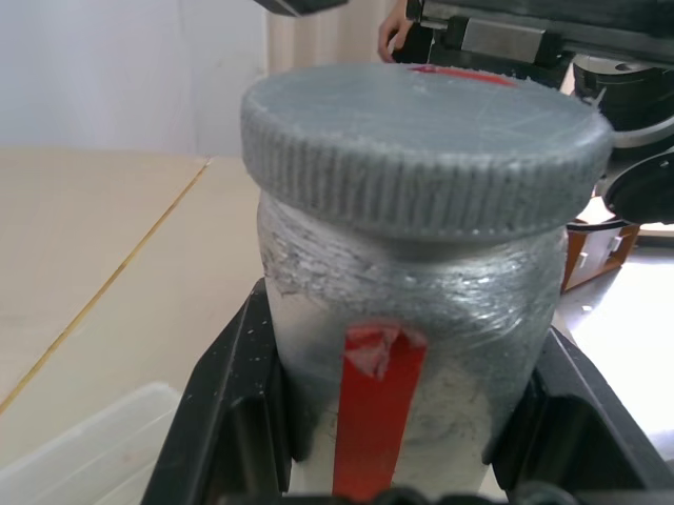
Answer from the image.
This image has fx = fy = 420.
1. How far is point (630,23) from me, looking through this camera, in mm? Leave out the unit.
83
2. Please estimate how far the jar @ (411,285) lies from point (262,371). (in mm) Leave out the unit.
26
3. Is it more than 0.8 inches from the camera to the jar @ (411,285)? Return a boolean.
True
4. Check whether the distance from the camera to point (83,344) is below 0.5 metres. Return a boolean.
True
